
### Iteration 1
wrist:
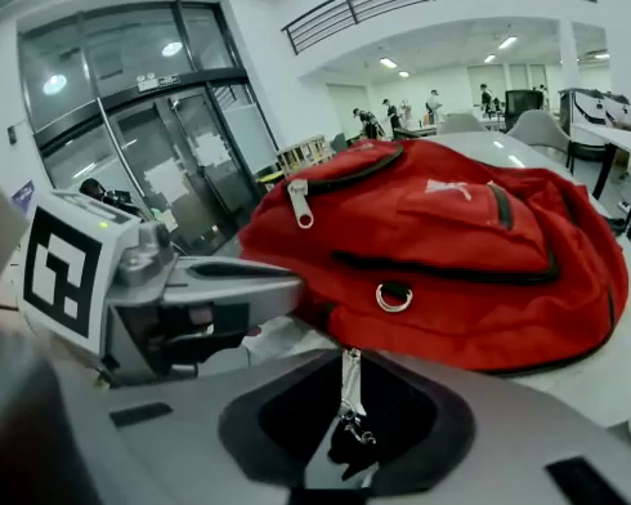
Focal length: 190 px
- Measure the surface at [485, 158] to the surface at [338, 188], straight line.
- 0.52 meters
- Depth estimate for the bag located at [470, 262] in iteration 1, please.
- 0.12 meters
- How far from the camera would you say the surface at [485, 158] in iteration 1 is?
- 0.38 meters

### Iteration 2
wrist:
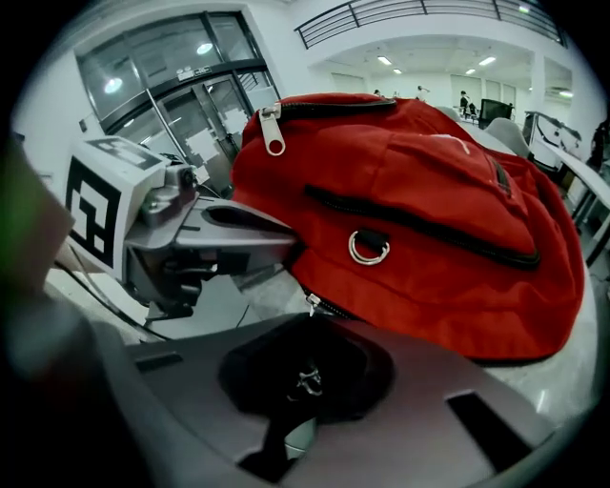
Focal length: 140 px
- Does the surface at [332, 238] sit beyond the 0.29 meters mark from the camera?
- no
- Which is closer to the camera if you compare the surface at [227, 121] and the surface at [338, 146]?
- the surface at [338, 146]
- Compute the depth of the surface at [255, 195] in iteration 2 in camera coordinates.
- 0.16 meters

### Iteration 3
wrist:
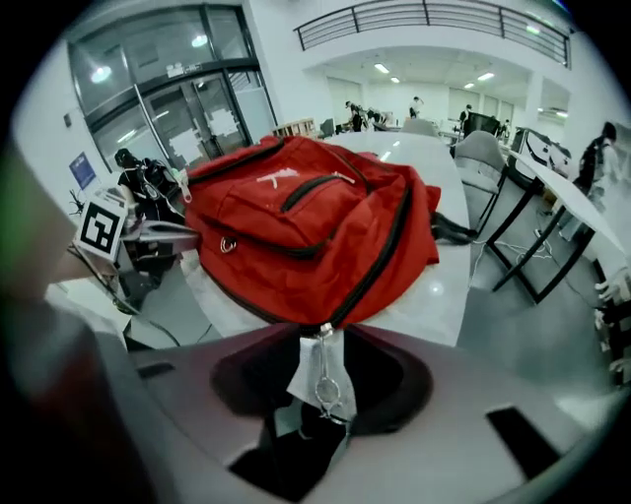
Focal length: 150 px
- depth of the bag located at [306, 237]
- 0.16 meters
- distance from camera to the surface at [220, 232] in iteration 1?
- 2.98 meters
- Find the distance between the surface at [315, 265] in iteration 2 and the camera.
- 0.12 meters
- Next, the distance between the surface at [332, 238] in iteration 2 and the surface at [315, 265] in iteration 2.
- 0.03 meters
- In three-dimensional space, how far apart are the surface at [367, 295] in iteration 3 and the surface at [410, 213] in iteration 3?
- 0.12 meters
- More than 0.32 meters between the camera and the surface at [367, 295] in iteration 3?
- no
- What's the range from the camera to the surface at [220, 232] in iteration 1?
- 2.97 meters
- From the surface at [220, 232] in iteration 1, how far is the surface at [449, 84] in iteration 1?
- 5.85 meters
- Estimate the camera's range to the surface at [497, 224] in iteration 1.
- 0.12 meters
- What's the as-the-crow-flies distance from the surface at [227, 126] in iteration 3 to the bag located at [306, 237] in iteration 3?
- 3.58 meters
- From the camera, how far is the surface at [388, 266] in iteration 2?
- 0.10 meters
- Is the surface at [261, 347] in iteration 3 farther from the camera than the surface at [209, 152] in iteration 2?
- no
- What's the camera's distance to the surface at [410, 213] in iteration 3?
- 0.17 meters
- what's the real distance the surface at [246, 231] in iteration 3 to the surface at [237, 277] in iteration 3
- 0.06 meters
